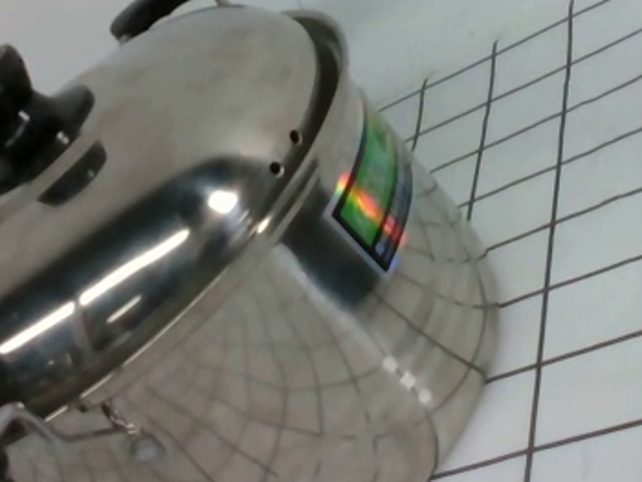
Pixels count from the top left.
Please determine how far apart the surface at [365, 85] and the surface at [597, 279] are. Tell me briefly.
They're about 0.267 m apart.
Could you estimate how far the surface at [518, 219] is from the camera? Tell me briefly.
Looks like 0.498 m.
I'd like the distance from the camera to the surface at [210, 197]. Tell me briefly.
0.352 m or so.
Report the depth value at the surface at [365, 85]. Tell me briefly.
Approximately 0.664 m.
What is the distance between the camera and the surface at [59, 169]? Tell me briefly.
Estimated at 0.384 m.
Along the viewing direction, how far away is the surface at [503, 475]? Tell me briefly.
That's 0.397 m.
